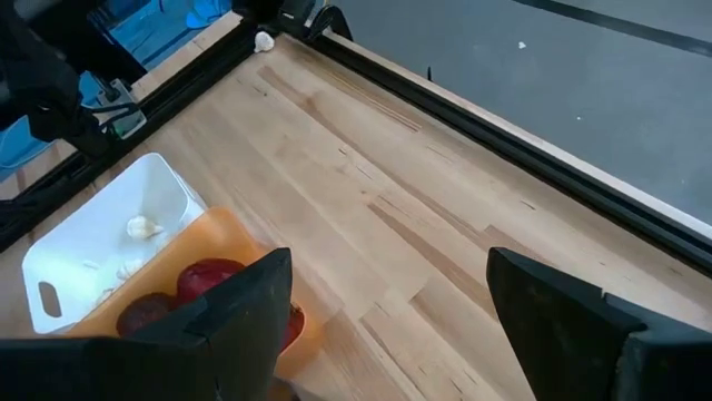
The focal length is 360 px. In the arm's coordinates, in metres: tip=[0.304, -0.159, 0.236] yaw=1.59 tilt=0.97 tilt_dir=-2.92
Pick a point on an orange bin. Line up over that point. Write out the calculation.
Orange bin: at (216, 237)
Going straight down, the gripper lands at: (460, 375)
Error right in the image ~ -0.246 m
Error up in the image ~ 0.145 m
Image right, in the arm's axes = (cos(yaw), sin(yaw)) = (cos(1.59), sin(1.59)) = (-0.019, 1.000)
Image up, in the arm's axes = (-sin(yaw), cos(yaw)) = (-1.000, -0.019)
Move = error right * image right + error up * image up = -0.246 * (-0.019, 1.000) + 0.145 * (-1.000, -0.019) = (-0.140, -0.249) m
Target = tip + move = (0.304, -0.159) + (-0.140, -0.249) = (0.164, -0.408) m
Distance to move = sqrt((-0.140)**2 + (-0.249)**2) = 0.286 m
Lined up to begin with (within 0.02 m)? 0.286 >= 0.02, so no
